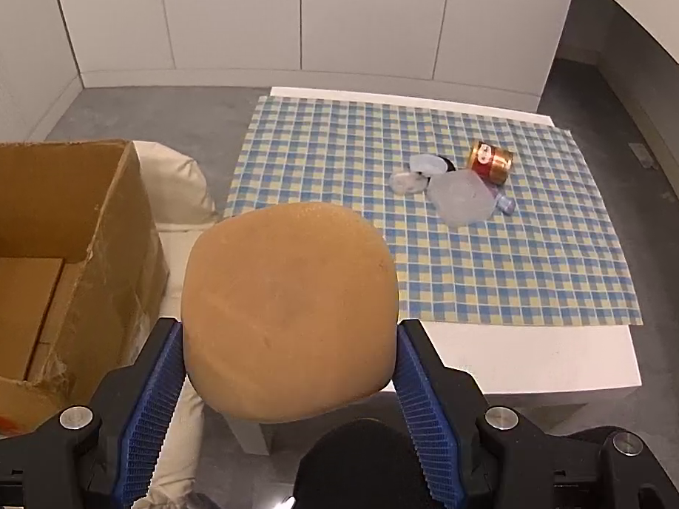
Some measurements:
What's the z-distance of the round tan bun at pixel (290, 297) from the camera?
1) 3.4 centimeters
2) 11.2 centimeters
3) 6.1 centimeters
2

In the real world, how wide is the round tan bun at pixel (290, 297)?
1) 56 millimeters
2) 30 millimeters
1

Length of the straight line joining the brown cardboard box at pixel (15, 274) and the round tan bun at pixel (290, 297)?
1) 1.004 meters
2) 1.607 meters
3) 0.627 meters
3

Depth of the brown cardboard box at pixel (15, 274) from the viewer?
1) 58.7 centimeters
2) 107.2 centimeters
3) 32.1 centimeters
1

